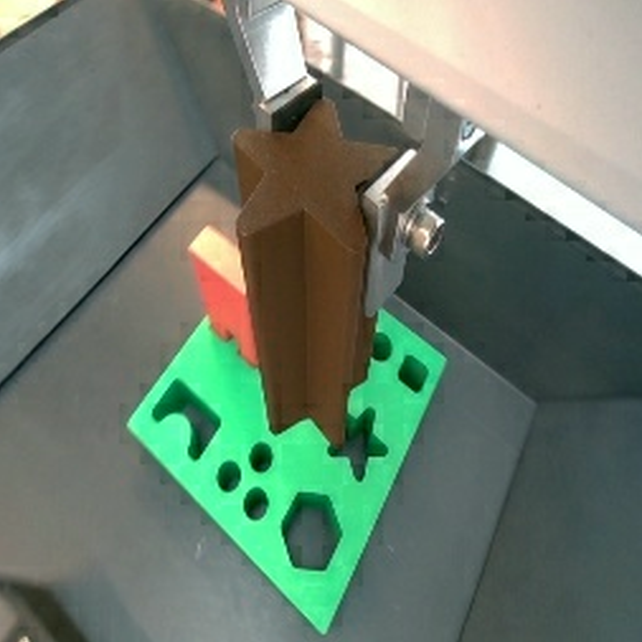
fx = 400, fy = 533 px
How far apart, point to point, are the surface at (348, 559) and the surface at (285, 498)? Answer in centimetres. Round it. Leave out the unit.
7
How far away from the viewer does the surface at (348, 559) sit? Answer in centimetres. Round it. Leave out the unit.
34
What's the length of the vector from the surface at (92, 87) to the surface at (211, 539)? Answer in centimetres. Round it. Leave out the unit.
43
Does the camera see the surface at (92, 87) from a shorter distance than the surface at (511, 496)? Answer yes or no.
no
Is the surface at (285, 498) more than 66 cm from where the picture was taken? Answer yes or no.
no
what depth is the surface at (211, 539) at
Answer in centimetres. Round it. Leave out the unit.
38
Depth of the surface at (204, 440) from the viewer? Answer in centimetres. Round it. Leave out the unit.
41
